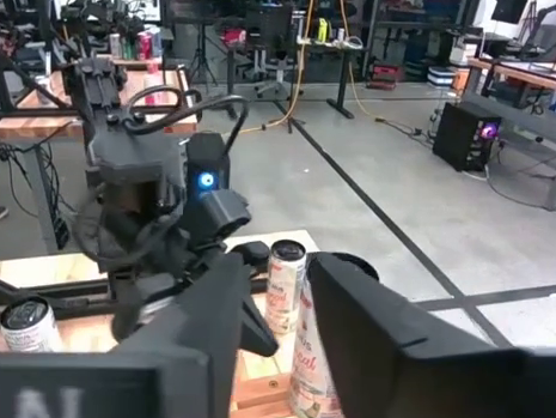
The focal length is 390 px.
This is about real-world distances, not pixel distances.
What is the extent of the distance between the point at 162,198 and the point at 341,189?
8.941ft

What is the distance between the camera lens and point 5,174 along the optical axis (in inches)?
105.47

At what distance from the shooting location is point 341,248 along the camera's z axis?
7.620ft

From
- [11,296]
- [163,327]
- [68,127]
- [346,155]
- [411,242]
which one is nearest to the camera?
[163,327]

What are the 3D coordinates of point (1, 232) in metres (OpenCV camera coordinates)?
(-1.562, 0.136, 2.067)

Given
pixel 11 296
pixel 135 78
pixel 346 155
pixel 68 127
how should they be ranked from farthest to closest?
pixel 346 155
pixel 135 78
pixel 68 127
pixel 11 296

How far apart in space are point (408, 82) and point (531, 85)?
285.3 cm

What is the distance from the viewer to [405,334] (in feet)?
0.212

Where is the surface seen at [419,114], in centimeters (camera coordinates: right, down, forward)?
(168.6, -113.7, 479.6)

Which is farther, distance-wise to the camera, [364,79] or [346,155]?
[364,79]

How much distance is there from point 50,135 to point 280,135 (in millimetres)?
2711

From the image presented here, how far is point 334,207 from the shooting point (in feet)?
9.029

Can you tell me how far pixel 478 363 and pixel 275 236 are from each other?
85.8cm

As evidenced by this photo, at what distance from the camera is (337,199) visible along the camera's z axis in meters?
2.861

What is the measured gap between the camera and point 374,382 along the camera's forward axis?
0.070 meters

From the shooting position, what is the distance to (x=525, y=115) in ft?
9.977

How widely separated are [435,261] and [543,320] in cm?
55.5

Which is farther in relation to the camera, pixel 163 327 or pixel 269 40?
pixel 269 40

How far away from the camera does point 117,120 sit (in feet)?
1.083

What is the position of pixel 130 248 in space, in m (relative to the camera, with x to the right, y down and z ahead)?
(-0.136, 0.036, 0.348)

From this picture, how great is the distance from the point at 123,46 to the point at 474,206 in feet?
8.468

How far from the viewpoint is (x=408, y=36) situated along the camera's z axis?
551.9cm

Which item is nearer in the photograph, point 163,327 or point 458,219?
point 163,327
